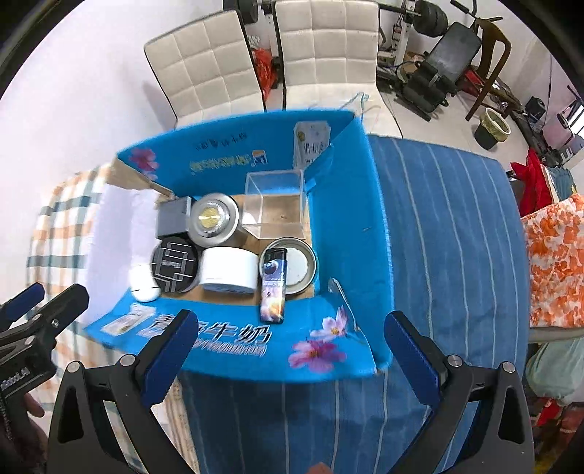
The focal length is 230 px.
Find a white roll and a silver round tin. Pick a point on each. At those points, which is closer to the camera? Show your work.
White roll: pixel (227, 269), depth ≈ 23.2 cm
Silver round tin: pixel (214, 219), depth ≈ 25.8 cm
Compare the depths: 23.2 < 25.8
Closer: white roll
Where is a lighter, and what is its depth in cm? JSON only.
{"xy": [273, 288], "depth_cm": 24.2}
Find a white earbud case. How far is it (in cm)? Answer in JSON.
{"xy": [143, 282], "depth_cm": 27.5}
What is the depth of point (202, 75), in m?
0.679
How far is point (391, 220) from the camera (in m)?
0.288
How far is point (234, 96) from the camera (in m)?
0.808
